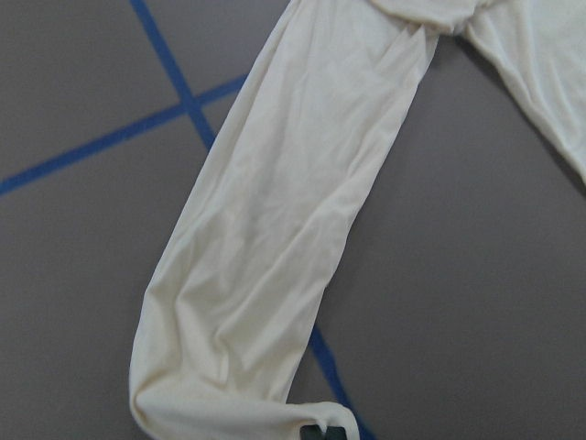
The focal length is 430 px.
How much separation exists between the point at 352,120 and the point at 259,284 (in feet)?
0.441

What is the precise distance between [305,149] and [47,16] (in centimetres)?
22.8

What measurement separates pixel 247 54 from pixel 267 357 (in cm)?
22.3

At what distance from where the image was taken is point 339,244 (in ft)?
0.892

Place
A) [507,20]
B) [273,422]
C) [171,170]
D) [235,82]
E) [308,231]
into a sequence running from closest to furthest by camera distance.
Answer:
[273,422], [308,231], [171,170], [235,82], [507,20]

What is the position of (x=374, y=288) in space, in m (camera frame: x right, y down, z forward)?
(0.052, 0.042, 0.275)

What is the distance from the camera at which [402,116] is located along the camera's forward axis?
1.008 feet

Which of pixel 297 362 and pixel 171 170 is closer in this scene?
pixel 297 362

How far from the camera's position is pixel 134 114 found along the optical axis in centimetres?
30.4

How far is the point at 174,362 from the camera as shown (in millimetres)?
242

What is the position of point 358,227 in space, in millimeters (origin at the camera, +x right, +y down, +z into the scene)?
(44, 4, 287)

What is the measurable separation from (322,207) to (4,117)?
0.759ft

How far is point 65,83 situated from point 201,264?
174 mm

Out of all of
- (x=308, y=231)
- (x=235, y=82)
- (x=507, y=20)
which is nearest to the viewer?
(x=308, y=231)

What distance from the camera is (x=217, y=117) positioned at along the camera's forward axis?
0.307 metres

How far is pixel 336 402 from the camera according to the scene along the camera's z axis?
0.815 ft

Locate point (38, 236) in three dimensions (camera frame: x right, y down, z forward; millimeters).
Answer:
(-163, 9, 272)

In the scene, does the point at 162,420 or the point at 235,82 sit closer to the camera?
the point at 162,420

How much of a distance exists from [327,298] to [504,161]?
167 mm

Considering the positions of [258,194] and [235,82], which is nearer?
[258,194]

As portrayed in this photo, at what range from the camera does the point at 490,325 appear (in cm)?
27.3

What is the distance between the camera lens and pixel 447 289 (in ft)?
0.914

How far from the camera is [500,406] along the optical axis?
25.8 cm
